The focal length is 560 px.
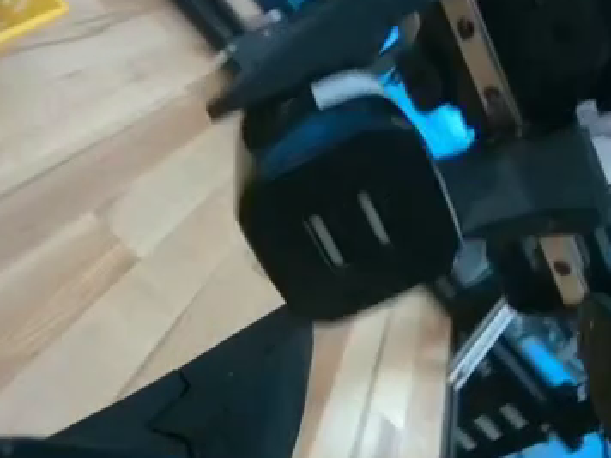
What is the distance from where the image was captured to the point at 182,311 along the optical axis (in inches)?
15.45

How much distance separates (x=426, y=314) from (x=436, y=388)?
0.333 ft

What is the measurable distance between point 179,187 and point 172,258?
7.2cm

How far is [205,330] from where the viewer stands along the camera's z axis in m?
0.399

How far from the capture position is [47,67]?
0.427 m

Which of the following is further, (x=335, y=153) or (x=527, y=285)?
(x=527, y=285)

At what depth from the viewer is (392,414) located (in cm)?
49.9

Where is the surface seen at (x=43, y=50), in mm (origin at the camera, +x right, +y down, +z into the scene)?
(-186, -129, 434)

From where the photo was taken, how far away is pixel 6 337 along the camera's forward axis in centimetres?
30.4

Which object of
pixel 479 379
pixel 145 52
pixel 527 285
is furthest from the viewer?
pixel 479 379

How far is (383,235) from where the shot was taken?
9.1cm

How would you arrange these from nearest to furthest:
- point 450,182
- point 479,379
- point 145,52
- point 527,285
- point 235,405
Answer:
point 235,405 → point 450,182 → point 527,285 → point 145,52 → point 479,379

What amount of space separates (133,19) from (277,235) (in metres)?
0.513

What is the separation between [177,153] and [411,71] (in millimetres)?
341

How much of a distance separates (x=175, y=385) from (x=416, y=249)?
4.2 cm

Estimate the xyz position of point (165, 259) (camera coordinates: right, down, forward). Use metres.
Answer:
(-0.094, 0.021, 0.408)

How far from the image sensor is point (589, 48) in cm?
13.5

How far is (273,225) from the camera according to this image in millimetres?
91

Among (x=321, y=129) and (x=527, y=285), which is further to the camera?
(x=527, y=285)

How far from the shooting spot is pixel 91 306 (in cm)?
34.8

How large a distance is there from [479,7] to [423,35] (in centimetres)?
2.5

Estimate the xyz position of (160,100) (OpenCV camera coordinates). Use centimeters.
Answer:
(-12.2, -11.1, 50.4)

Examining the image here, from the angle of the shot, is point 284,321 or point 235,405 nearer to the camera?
point 235,405
